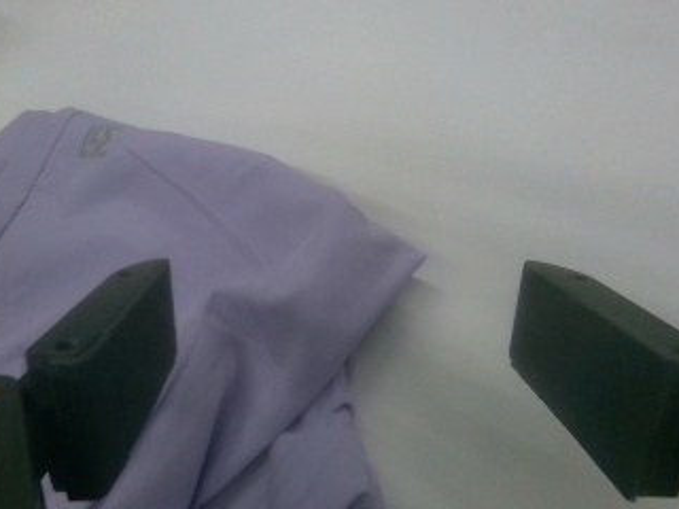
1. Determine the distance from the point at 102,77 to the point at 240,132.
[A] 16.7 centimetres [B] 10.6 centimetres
B
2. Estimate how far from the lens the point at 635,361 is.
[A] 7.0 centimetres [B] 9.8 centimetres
A
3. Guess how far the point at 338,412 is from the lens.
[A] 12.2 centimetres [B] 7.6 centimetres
A
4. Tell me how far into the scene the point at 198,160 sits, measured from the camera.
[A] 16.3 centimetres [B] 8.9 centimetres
A
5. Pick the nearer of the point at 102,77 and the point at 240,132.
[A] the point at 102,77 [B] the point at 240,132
B
